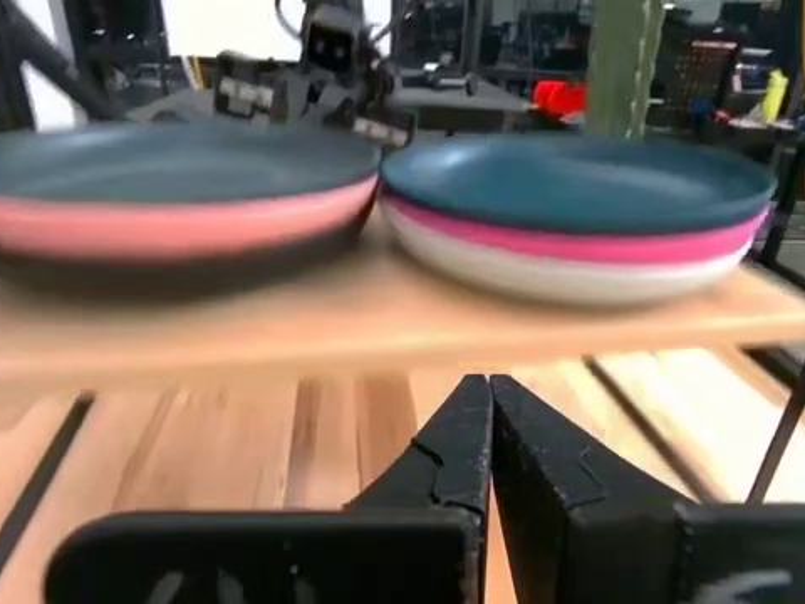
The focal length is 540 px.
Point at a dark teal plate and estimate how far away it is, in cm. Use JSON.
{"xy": [559, 183], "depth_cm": 33.6}
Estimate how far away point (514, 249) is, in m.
0.220
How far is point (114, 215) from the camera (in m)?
0.179
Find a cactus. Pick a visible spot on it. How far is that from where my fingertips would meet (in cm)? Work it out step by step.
Where the fingertips would meet: at (494, 394), depth: about 10.9 cm
Cactus: at (616, 74), depth: about 55.3 cm
Forward = object depth - fingertip depth = 55.3 - 10.9 = 44.4 cm
Right of the fingertips: about 16.8 cm
Down from the fingertips: about -25.1 cm
Total distance = sqrt(forward^2 + right^2 + down^2) = sqrt(44.4^2 + 16.8^2 + (-25.1)^2) = 53.7 cm
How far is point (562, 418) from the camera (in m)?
0.083
